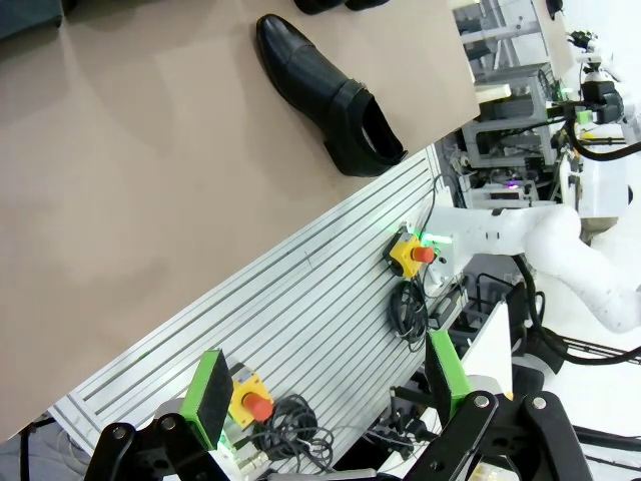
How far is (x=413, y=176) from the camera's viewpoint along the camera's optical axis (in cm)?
90.9

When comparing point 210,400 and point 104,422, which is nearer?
point 210,400

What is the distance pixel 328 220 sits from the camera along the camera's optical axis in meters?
0.72

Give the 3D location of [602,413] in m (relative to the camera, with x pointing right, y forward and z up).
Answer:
(2.126, 1.967, -1.264)

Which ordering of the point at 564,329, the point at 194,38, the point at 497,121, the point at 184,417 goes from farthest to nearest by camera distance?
the point at 564,329
the point at 497,121
the point at 194,38
the point at 184,417

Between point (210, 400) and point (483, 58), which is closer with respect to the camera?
point (210, 400)

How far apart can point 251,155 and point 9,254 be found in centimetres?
30.8

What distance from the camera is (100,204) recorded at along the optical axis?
0.32m

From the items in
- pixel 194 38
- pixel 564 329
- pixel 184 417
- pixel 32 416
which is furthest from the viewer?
pixel 564 329

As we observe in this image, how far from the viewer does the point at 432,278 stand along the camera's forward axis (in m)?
0.96

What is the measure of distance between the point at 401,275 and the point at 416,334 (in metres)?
0.18

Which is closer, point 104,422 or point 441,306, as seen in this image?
point 104,422

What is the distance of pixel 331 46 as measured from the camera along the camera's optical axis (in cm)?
51.4

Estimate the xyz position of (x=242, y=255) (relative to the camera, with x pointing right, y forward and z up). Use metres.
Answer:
(-0.101, 0.446, -0.009)

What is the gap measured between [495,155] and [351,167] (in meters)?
2.53

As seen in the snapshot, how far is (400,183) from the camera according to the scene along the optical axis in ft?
2.87

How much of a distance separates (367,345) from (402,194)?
1.234 feet

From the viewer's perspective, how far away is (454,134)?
2547 mm

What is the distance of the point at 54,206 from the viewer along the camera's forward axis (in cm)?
28.9

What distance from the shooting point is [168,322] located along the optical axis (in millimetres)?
520

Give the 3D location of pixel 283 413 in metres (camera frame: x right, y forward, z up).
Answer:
(-0.079, 0.663, -0.326)

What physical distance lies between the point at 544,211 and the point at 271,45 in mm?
670
